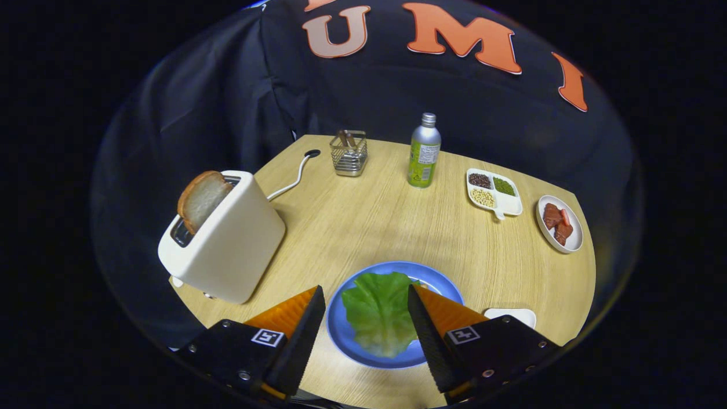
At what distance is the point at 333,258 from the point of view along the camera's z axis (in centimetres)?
32.8

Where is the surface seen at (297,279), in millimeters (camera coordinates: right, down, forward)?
(-116, 150, 296)

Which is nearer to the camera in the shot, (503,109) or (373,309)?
(373,309)

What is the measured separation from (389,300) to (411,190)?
29.4cm

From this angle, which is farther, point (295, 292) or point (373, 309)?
point (295, 292)

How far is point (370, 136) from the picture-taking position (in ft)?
2.55

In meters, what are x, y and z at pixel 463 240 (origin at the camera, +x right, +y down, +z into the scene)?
(0.196, 0.079, 0.330)

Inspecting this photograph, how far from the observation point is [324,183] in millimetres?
487

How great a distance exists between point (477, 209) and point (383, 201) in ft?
0.73

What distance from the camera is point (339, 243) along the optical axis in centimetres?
35.2

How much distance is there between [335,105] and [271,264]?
2.488 feet

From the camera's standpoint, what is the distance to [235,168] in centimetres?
79.5

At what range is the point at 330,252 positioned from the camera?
1.109ft

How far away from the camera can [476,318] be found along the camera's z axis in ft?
0.24

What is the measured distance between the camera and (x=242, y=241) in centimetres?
23.7

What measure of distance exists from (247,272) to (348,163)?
354mm

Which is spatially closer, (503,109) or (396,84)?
(503,109)
